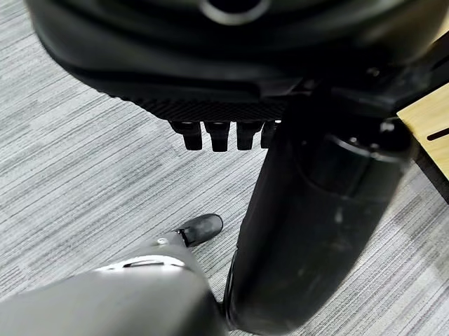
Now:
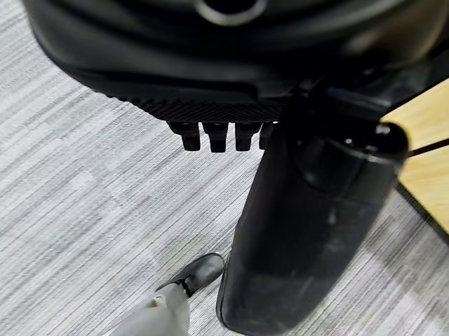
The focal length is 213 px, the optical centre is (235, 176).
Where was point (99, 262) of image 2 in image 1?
[154, 201]
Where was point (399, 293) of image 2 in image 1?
[422, 266]
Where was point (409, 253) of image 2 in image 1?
[432, 231]
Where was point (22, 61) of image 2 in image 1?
hidden
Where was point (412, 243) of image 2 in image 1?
[436, 223]
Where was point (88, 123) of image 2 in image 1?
hidden
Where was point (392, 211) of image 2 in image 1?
[420, 192]
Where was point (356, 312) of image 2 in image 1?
[383, 278]
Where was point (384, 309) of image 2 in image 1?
[408, 279]
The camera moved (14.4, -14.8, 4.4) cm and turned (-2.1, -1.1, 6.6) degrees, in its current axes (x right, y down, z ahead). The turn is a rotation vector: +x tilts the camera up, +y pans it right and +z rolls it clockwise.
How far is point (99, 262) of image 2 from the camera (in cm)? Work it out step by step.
Same point in image 1: (154, 201)
Lens distortion: small
With the camera's turn undone = (154, 201) rotated by (2.1, 1.1, -6.6) degrees = (162, 202)
Shift in x = 162 - 99 = 63 px
Pixels from centre = 162 - 235 = -73 px
Depth = (focal length * move right - pixels from centre * move ahead) / shift = (213 * 14.4 - (-73) * 4.4) / 63 = (3067.2 - (-321.2)) / 63 = 3388.4 / 63 = 53.8 cm
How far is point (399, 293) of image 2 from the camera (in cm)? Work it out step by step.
Same point in image 1: (422, 266)
Lens distortion: small
With the camera's turn undone = (422, 266) rotated by (2.1, 1.1, -6.6) degrees = (436, 236)
Shift in y = 236 - 293 = -57 px
Pixels from centre = 236 - 176 = 60 px
Depth = (focal length * move down - pixels from centre * move ahead) / shift = (213 * (-14.8) - 60 * 4.4) / (-57) = (-3152.4 - 264) / (-57) = -3416.4 / (-57) = 59.9 cm
